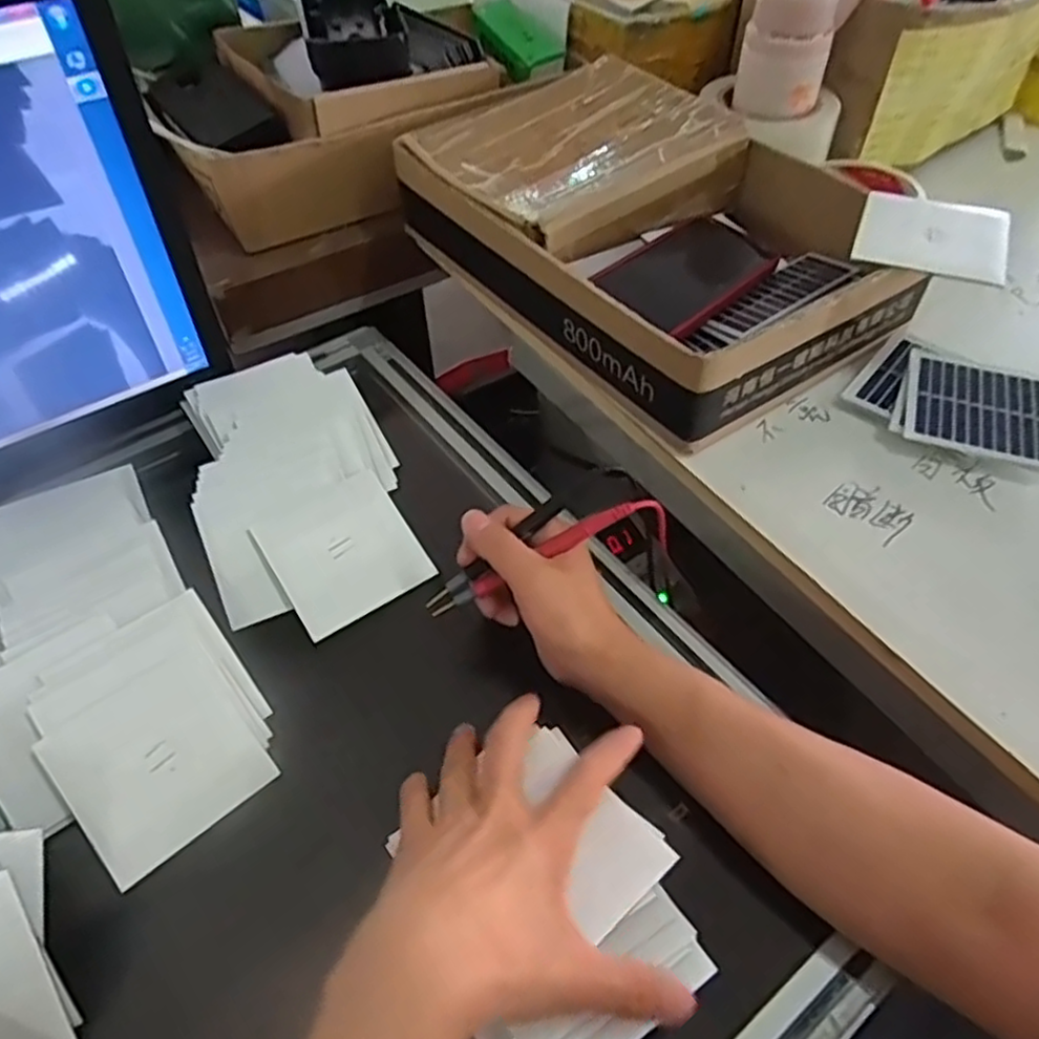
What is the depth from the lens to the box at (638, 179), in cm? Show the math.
Edges: (396, 146), (927, 280)
True size across the view ≈ 41.7 cm
Size in the image = √((927 - 396)² + (280 - 146)²) = 548 px
Focal length ≈ 740 px
Depth = focal length × true size / size in the image = 740 × 41.7 / 548 = 56.3 cm
